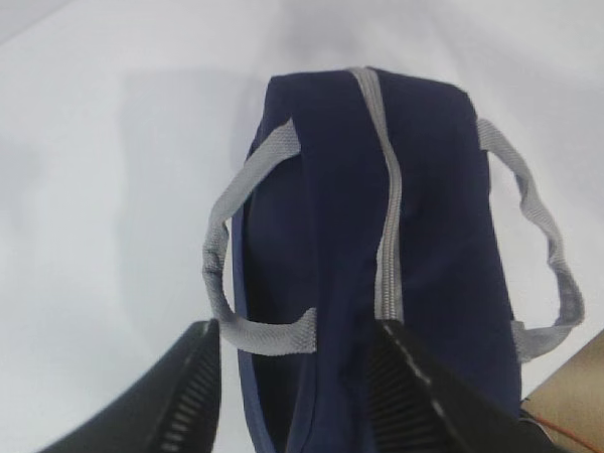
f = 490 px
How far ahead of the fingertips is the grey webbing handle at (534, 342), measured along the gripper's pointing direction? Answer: Approx. 5.4 inches.
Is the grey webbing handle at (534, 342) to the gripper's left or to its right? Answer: Right!
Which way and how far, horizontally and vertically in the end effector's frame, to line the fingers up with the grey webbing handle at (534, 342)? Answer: Right 5.4 inches, then down 3.5 inches.
